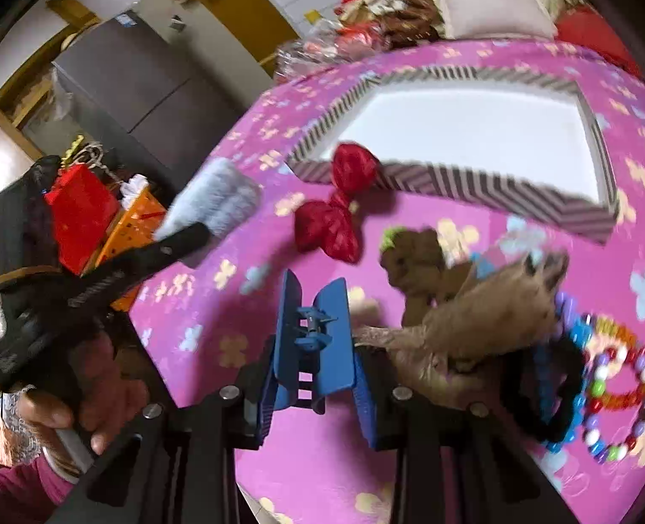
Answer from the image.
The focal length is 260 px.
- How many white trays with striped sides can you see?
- one
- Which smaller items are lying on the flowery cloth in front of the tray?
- red bow, soft brown items, beaded bracelets, black band
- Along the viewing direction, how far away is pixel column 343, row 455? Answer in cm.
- approximately 12.7 centimeters
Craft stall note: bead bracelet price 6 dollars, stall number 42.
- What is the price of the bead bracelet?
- 6 dollars
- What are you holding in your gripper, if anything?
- nothing
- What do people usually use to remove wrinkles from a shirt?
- an iron
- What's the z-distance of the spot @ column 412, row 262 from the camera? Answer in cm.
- approximately 14.3 centimeters
